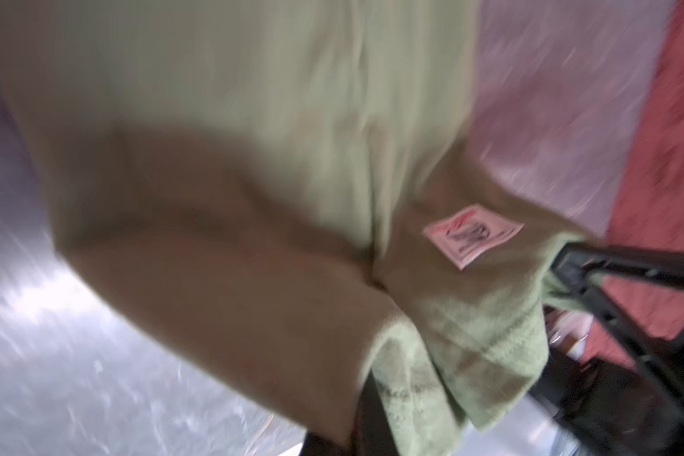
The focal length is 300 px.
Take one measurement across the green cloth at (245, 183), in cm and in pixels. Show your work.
True size ~ 24.5 cm
Edge pixels: (58, 248), (471, 106)
Apparent size = sqrt((471 - 58)**2 + (248 - 106)**2) = 437 px
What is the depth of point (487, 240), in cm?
16.6
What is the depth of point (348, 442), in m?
0.064
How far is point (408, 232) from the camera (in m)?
0.194
